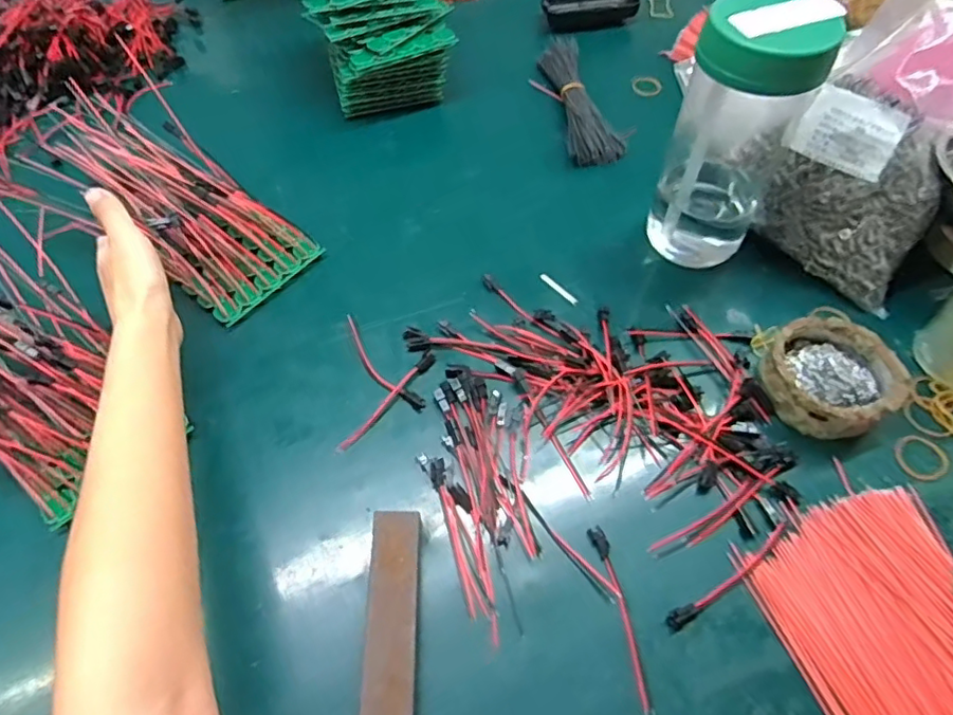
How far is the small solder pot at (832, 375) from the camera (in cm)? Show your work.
Edges: (776, 414), (896, 354)
Actual size ~ 9.6 cm
Size in the image = sqrt((896 - 776)**2 + (414 - 354)**2) = 134 px
Focal length ~ 620 px
Distance = focal length * actual size / size in the image = 620 * 9.6 / 134 = 44.4 cm
